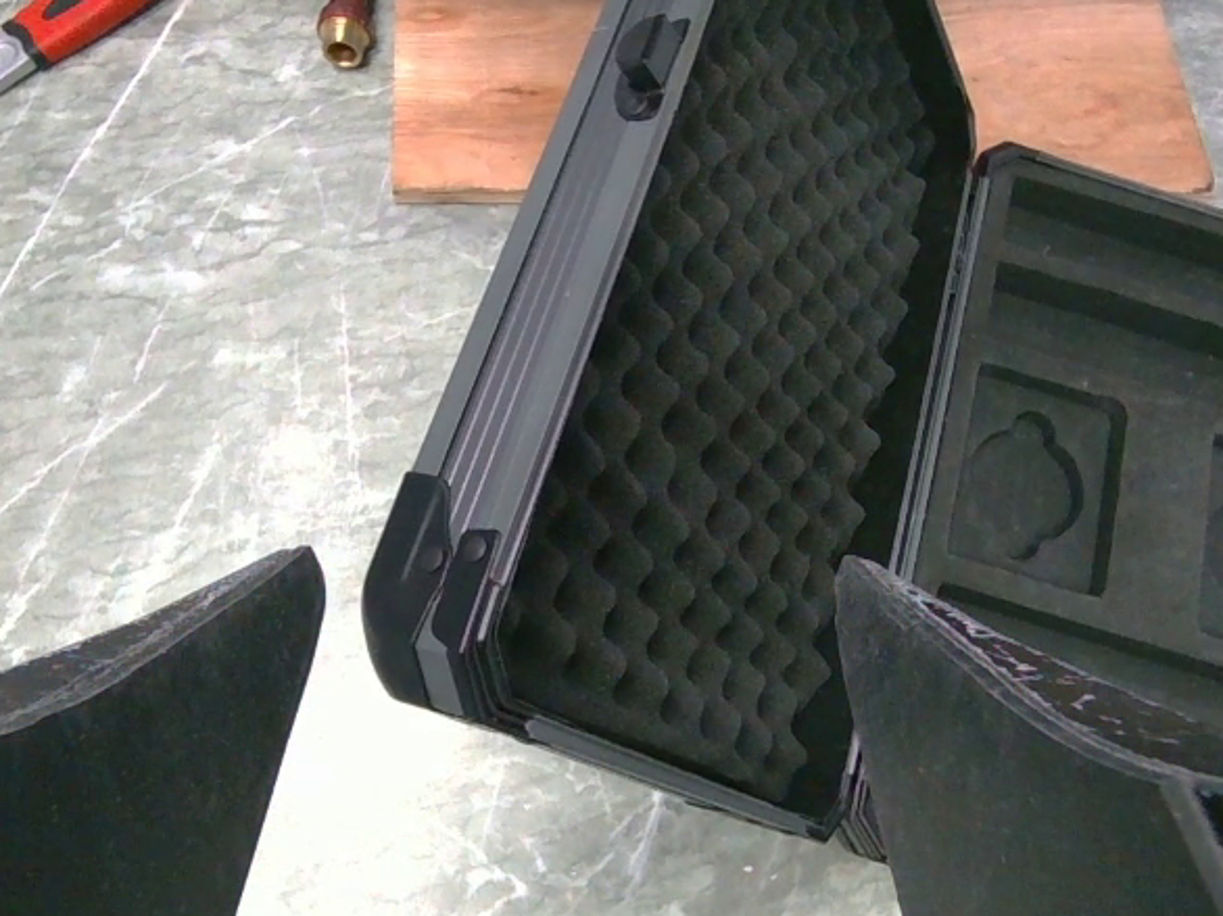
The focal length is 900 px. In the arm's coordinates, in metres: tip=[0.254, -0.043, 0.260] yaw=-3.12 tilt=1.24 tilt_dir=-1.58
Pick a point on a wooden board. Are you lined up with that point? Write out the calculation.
Wooden board: pixel (501, 88)
Where the gripper would land if lowered vertically: (553, 653)
Error right in the picture ≈ -0.032 m
Error up in the picture ≈ 0.308 m
Picture right, in the arm's axes = (cos(yaw), sin(yaw)) = (cos(-3.12), sin(-3.12)) = (-1.000, -0.022)
Picture up, in the arm's axes = (-sin(yaw), cos(yaw)) = (0.022, -1.000)
Move = error right × picture right + error up × picture up = -0.032 × (-1.000, -0.022) + 0.308 × (0.022, -1.000) = (0.039, -0.307) m
Target = tip + move = (0.254, -0.043) + (0.039, -0.307) = (0.293, -0.350) m
Length of the move = √(0.039² + (-0.307)²) = 0.309 m
Lined up (within 0.02 m)? 0.309 ≥ 0.02, so no
